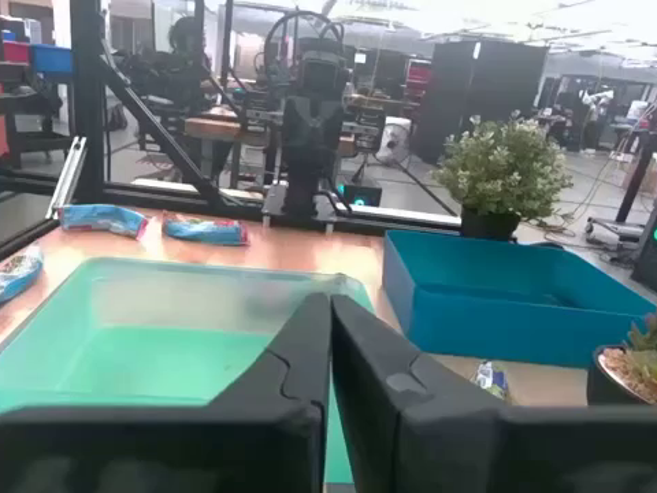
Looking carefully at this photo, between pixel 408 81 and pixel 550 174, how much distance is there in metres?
3.29

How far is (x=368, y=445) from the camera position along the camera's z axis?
0.07 metres

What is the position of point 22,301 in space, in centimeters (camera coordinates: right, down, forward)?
(-30.7, 5.6, 41.7)

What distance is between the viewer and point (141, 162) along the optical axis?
0.77m

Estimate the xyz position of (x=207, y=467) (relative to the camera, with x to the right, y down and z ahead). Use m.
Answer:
(-0.009, 0.017, 0.034)

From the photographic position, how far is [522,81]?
12.077 ft

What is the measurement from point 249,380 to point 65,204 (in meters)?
0.70

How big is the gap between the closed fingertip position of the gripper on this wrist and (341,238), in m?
0.64

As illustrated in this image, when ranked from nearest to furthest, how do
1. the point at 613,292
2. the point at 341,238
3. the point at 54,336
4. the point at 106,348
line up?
1. the point at 54,336
2. the point at 106,348
3. the point at 613,292
4. the point at 341,238

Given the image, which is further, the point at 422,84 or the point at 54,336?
the point at 422,84

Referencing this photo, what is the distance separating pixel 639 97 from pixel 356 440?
4.52 metres

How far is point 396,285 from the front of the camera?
520 mm

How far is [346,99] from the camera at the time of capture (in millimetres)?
614

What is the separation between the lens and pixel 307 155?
73.0cm

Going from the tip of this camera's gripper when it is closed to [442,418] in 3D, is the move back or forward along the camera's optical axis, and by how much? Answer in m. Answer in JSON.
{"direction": "back", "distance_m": 0.056}

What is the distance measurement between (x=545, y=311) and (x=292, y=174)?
445mm

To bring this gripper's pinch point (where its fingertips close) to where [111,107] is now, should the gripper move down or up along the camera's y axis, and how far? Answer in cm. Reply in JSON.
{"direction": "up", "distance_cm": 25.2}

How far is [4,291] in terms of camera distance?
1.324 feet

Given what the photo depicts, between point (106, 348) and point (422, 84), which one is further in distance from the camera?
point (422, 84)

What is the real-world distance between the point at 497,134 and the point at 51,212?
674mm

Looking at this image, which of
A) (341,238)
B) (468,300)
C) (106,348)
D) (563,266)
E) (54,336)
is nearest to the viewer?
(54,336)

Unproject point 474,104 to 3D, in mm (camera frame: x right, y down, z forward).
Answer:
(1185, -1163, 3746)

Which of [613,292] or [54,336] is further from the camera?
[613,292]

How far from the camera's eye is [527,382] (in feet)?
1.44

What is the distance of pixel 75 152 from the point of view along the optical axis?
67.5 centimetres

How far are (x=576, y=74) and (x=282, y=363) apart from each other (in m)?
4.40

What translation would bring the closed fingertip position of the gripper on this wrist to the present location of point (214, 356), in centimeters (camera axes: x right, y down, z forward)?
(-10.5, 8.1, 28.3)
